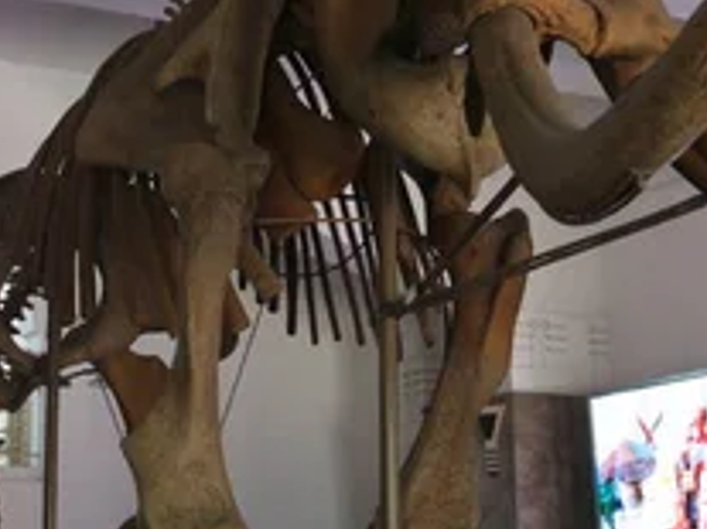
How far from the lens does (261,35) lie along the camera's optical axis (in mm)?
2952

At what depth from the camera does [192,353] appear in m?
2.79

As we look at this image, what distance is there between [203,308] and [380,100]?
48 centimetres

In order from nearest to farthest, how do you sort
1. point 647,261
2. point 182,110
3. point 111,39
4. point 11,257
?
point 182,110
point 11,257
point 111,39
point 647,261

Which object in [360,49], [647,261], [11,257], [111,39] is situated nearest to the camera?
[360,49]

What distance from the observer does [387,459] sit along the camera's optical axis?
2709 mm

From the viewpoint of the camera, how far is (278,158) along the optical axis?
10.2 feet

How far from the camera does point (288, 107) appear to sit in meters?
3.07

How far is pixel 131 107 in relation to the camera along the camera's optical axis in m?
3.36

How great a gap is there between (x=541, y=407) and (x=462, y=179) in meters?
7.41

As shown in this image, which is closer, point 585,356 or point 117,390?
point 117,390

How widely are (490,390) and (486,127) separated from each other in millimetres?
460

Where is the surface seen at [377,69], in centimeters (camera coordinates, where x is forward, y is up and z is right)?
(263, 30, 4)

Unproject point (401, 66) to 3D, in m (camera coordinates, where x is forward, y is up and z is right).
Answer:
(2.63, 0.30, 0.07)

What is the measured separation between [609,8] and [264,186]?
110 cm

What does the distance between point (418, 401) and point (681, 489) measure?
6.73ft

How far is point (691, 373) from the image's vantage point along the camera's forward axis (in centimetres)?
881

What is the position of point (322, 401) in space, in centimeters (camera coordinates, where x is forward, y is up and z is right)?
(1205, -94, -21)

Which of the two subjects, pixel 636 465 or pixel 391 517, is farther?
pixel 636 465

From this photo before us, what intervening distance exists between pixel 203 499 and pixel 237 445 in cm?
895

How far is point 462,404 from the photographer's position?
2.92m

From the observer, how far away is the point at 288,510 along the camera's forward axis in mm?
11690

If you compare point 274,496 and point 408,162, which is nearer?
point 408,162
